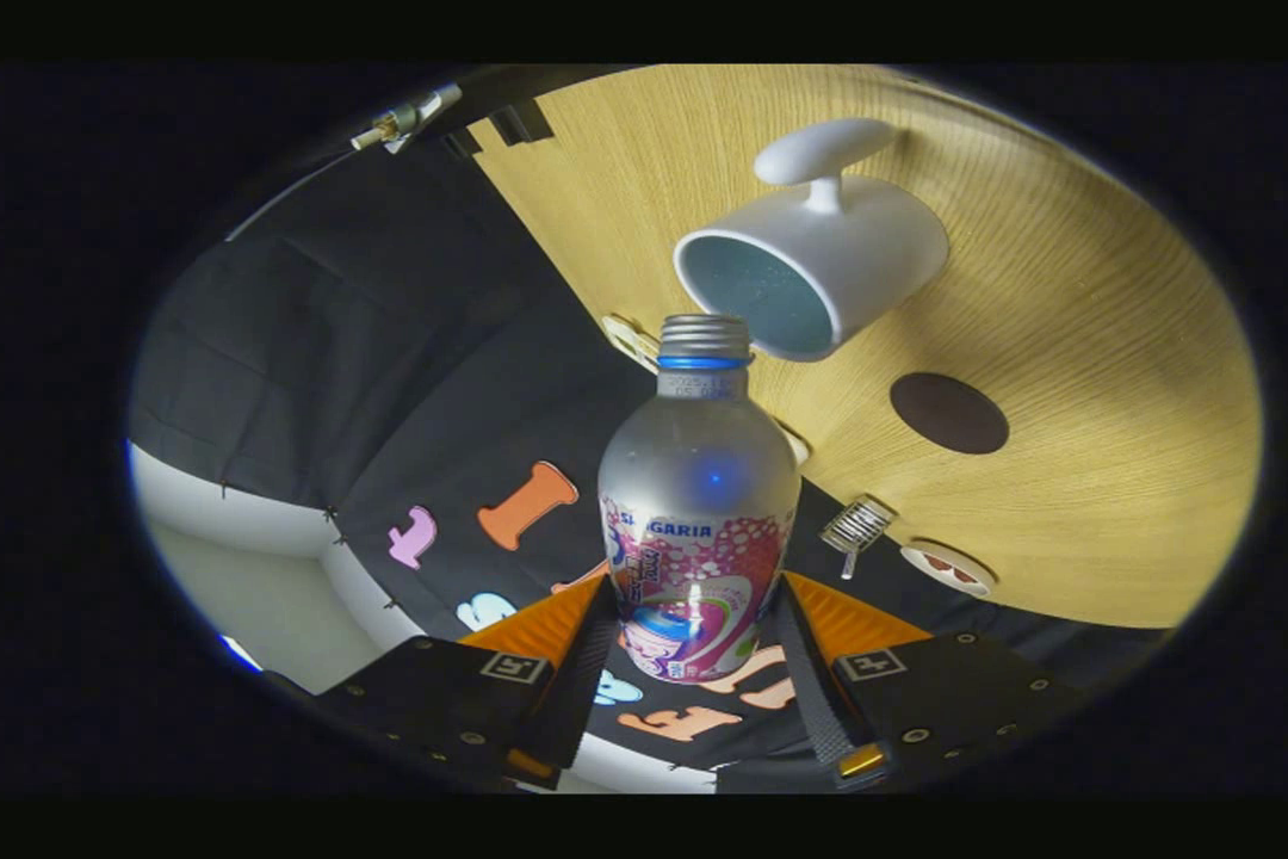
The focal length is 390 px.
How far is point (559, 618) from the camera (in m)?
0.099
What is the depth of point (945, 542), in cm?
37.2
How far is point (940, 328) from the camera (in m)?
0.151
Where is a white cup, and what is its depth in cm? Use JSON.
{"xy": [829, 248], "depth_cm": 9.0}
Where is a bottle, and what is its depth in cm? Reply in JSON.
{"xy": [697, 473], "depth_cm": 9.2}
